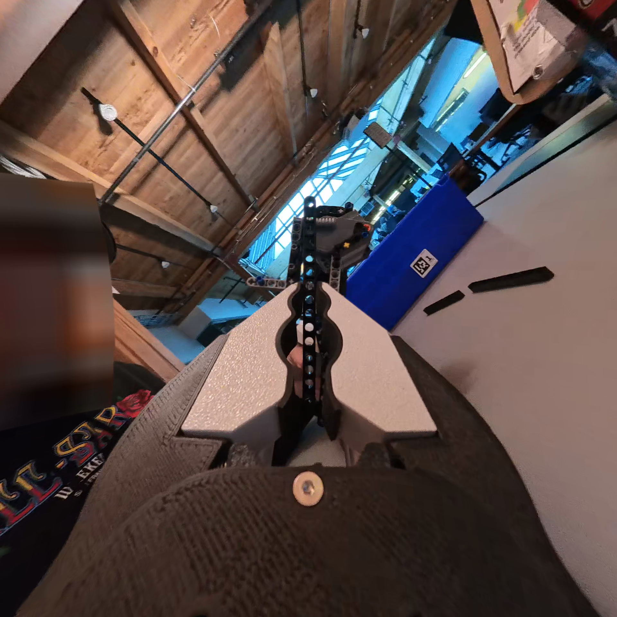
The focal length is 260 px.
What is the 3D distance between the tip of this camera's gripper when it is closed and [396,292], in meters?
0.30

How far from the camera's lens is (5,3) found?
1025mm

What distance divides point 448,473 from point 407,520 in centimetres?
1.6

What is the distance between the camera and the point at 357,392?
2.88 inches

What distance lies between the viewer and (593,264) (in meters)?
0.16

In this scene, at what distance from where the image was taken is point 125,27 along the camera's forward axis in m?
1.98

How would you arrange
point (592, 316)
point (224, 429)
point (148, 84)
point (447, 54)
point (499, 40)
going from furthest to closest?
point (447, 54) → point (148, 84) → point (499, 40) → point (592, 316) → point (224, 429)

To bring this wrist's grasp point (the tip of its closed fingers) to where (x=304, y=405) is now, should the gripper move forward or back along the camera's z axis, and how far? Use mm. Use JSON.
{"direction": "forward", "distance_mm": 182}

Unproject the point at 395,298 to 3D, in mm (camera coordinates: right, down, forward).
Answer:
(139, -16, 412)

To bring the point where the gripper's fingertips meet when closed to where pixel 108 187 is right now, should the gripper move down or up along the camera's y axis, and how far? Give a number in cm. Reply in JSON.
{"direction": "up", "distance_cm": 122.9}

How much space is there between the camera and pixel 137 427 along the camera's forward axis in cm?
6.4

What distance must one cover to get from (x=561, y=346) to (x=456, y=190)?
0.38m

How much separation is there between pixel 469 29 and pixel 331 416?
2253 millimetres

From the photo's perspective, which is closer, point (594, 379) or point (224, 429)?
point (224, 429)

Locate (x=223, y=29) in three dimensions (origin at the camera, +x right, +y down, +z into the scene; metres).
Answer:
(-0.859, -2.818, 2.617)

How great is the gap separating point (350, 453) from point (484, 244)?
322 millimetres

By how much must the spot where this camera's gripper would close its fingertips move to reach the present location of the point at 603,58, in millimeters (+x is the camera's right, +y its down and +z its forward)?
(199, -154, 22)

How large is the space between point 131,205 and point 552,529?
3.76m

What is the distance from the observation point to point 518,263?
0.24 m

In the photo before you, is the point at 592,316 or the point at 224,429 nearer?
the point at 224,429

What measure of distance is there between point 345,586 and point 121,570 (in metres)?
0.04

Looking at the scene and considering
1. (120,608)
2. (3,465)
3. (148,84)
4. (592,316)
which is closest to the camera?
(120,608)

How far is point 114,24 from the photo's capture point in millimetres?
1986

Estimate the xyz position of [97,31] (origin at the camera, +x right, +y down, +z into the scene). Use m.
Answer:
(-1.579, -2.072, 1.940)

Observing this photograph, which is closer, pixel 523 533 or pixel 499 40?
pixel 523 533

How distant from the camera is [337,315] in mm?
105

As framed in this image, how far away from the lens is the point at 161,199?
140.29 inches
